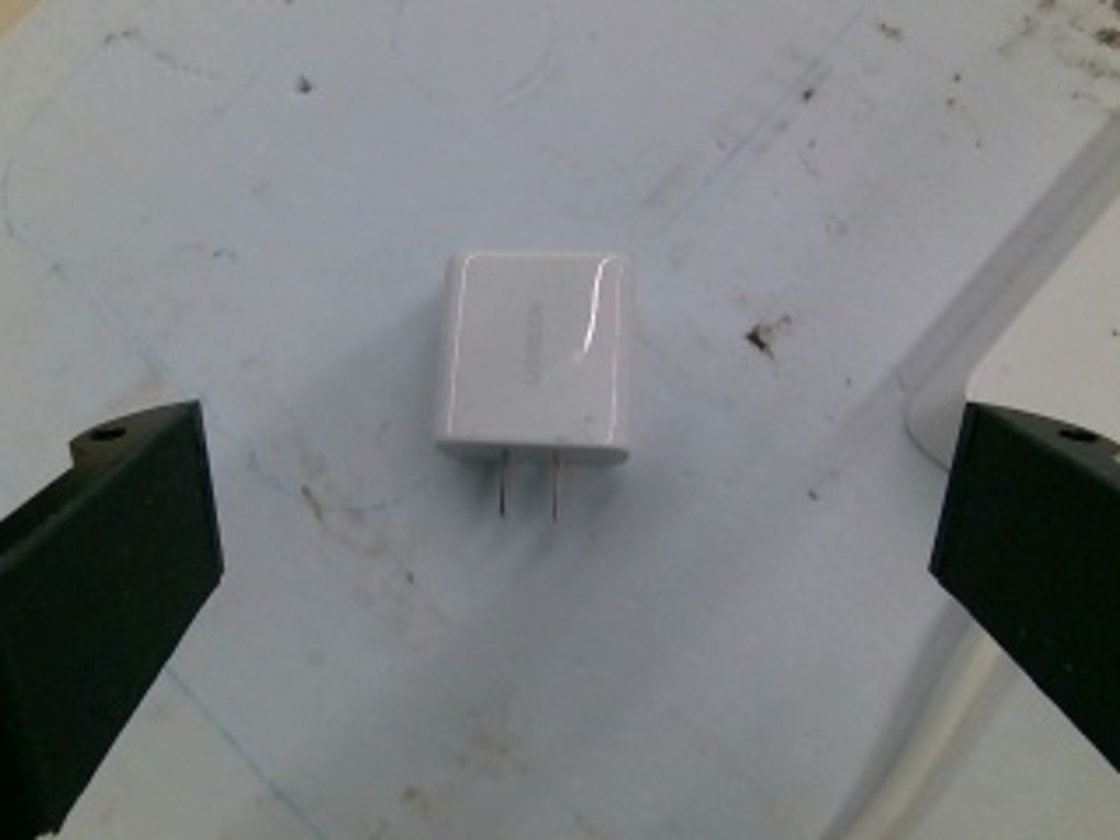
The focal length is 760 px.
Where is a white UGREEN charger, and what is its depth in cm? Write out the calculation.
Position in the image: (537, 341)
Opposite edges: (442, 385), (624, 385)
Size in the image = 624 - 442 = 182 px
True size ~ 4.3 cm
Distance = focal length * true size / size in the image = 760 * 4.3 / 182 = 18.0 cm
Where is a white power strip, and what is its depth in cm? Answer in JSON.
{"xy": [1118, 355], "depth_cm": 16.6}
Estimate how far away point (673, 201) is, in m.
0.215
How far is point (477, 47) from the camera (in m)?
0.232
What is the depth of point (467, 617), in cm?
19.3
